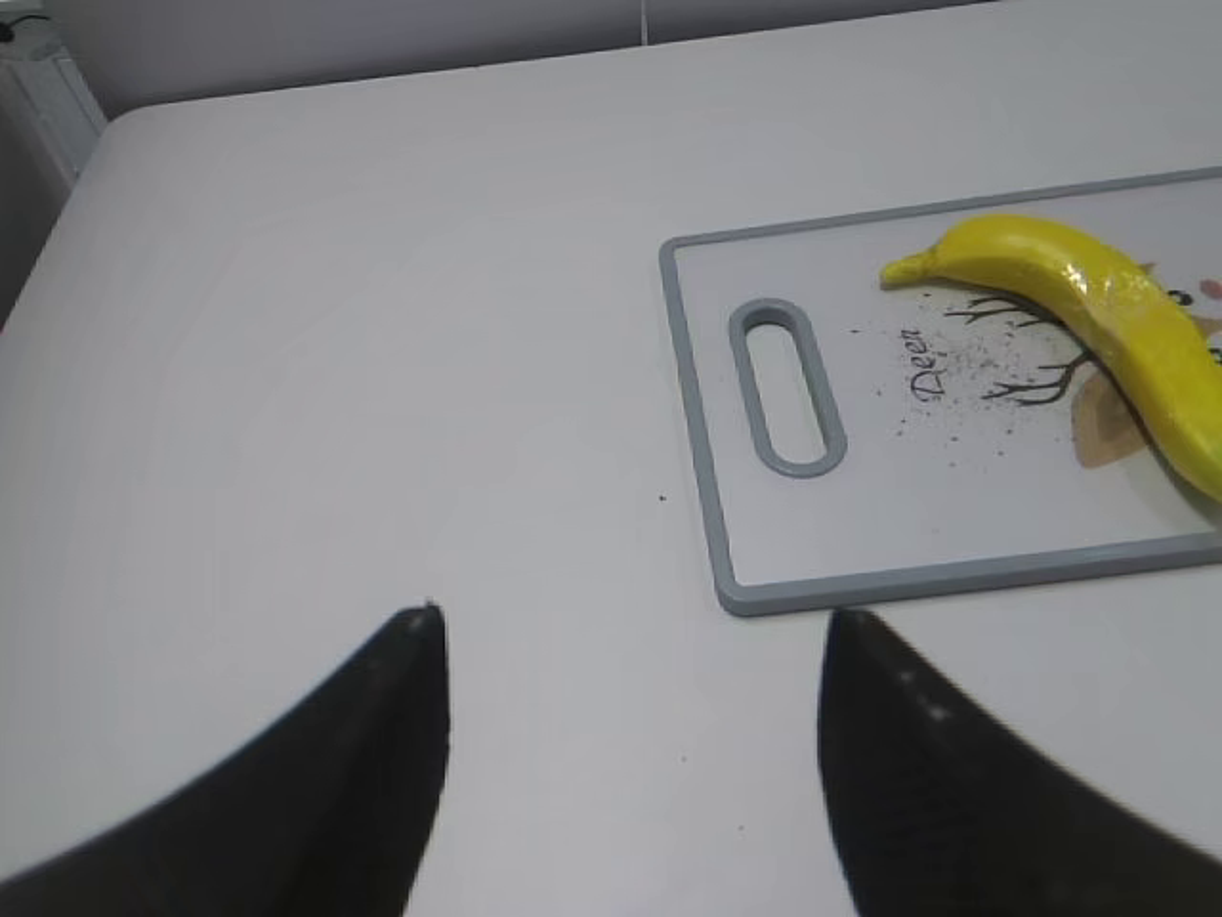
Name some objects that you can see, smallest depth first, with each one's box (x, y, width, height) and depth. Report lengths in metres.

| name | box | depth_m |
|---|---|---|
| yellow banana | [880, 214, 342, 287] | 0.395 |
| white cutting board | [663, 172, 559, 443] | 0.404 |

